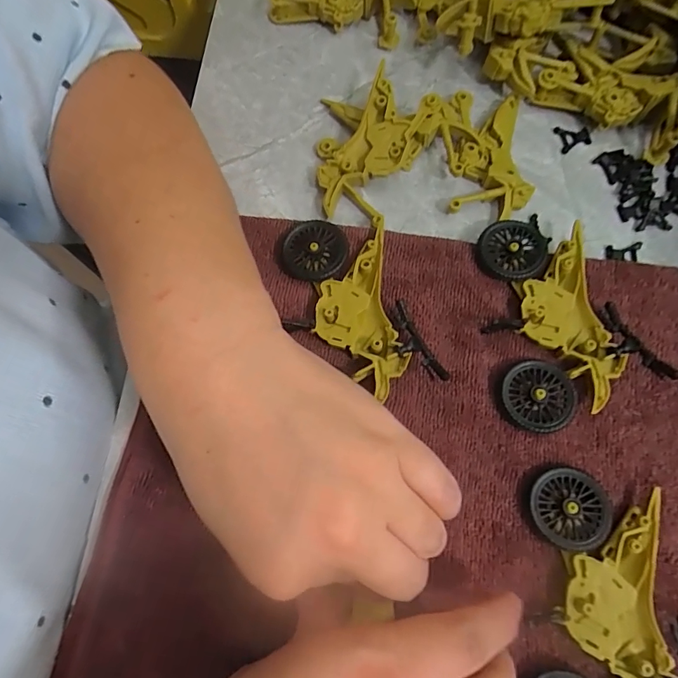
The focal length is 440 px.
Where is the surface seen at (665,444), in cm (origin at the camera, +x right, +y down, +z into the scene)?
(16.7, 5.4, 22.3)

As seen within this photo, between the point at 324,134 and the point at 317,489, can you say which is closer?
the point at 317,489

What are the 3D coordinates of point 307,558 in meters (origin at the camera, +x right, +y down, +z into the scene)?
(-0.010, 0.067, 0.134)

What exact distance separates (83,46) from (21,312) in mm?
137

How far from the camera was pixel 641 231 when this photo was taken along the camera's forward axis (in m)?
0.27

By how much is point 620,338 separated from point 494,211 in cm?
10.4

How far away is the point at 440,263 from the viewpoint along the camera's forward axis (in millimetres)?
254

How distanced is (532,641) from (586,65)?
32.8 centimetres

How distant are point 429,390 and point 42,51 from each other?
0.24 meters

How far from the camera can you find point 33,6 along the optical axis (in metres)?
0.20

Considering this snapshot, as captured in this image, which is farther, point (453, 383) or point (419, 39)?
point (419, 39)

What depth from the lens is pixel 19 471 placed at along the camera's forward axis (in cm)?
17.9

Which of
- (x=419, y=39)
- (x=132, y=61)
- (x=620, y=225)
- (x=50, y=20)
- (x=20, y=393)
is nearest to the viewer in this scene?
(x=20, y=393)

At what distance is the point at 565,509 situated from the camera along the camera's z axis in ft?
0.68

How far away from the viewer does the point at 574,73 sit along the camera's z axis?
282mm

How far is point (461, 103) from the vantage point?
0.29 m

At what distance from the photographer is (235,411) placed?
0.462ft

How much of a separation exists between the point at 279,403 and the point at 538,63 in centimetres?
29.3

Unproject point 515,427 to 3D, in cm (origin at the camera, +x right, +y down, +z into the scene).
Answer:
(9.0, 4.5, 22.3)

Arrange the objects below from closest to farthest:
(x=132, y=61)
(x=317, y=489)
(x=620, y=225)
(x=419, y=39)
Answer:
(x=317, y=489), (x=132, y=61), (x=620, y=225), (x=419, y=39)

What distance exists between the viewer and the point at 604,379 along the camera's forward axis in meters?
0.22

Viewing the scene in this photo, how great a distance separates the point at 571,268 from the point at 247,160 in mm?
210

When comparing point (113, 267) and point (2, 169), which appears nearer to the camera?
point (113, 267)
